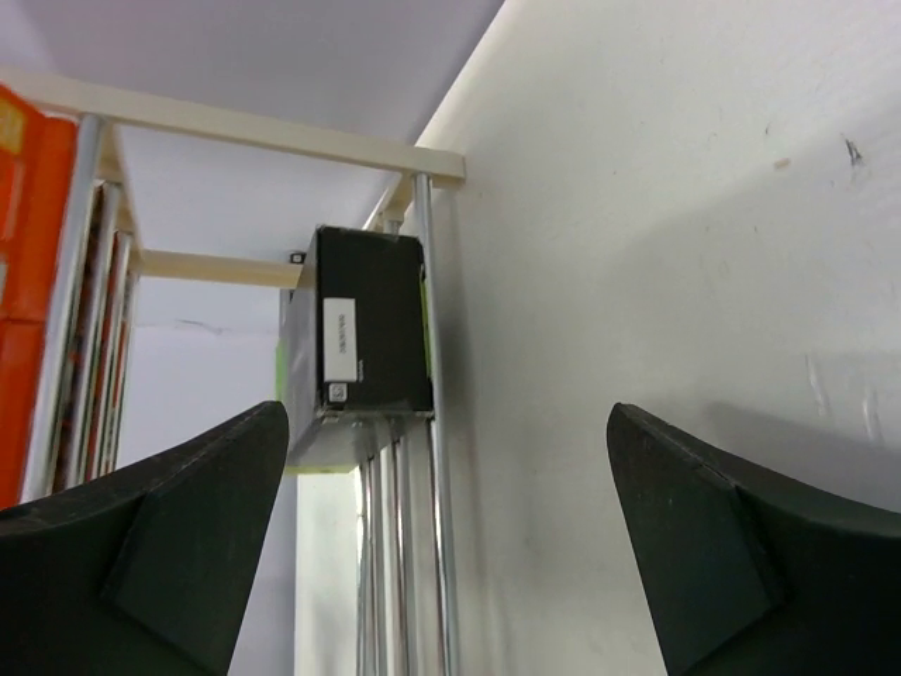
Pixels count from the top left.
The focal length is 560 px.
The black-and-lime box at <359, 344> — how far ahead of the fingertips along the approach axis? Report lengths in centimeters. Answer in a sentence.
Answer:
The remaining forward travel before the fingers are even with the black-and-lime box at <359, 344> is 8.2 cm.
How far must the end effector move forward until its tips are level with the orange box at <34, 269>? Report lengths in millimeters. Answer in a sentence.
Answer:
Ignoring sideways offset, the orange box at <34, 269> is ahead of the fingertips along the tool axis by 85 mm.
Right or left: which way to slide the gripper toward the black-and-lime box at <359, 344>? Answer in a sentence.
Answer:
In this image, the black-and-lime box at <359, 344> sits on the gripper's left.
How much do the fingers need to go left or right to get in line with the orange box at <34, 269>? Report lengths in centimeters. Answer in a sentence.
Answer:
With respect to the gripper tips, the lateral displacement of the orange box at <34, 269> is 16.7 cm to the left.
